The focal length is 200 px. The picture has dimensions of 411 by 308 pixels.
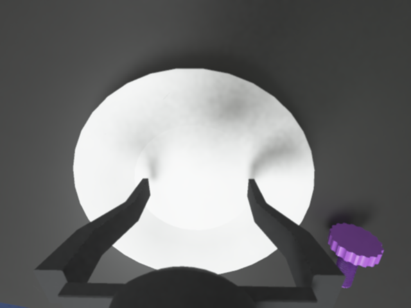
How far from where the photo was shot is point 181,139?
0.156 metres

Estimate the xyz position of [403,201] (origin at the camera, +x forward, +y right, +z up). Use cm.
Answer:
(18.0, 18.0, -4.4)

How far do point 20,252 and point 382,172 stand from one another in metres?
0.367

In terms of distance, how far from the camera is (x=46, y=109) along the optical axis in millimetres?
153

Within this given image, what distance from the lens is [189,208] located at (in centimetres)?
18.2

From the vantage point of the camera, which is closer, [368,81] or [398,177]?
[368,81]

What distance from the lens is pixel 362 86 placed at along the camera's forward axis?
0.465ft

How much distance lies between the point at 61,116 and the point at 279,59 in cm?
16.8

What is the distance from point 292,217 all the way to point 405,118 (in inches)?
4.46

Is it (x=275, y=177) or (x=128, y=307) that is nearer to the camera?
(x=128, y=307)

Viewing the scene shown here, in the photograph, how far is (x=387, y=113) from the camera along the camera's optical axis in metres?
0.149

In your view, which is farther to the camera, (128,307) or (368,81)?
(368,81)

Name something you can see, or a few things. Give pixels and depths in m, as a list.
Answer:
- plate (194,167): 0.165 m
- bolt (354,249): 0.163 m

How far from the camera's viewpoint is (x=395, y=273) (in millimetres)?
217

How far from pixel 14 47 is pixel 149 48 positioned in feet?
0.307

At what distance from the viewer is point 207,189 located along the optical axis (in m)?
0.174

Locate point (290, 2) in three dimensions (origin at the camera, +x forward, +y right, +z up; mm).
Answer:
(123, 53, 95)

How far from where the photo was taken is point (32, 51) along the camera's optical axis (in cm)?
13.7
